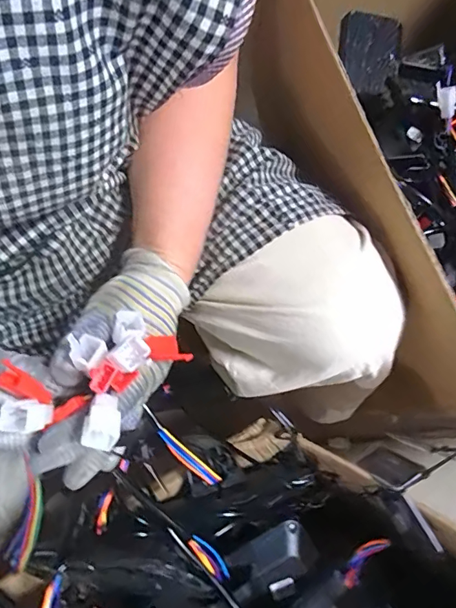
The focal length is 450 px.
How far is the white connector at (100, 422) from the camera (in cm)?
25.6
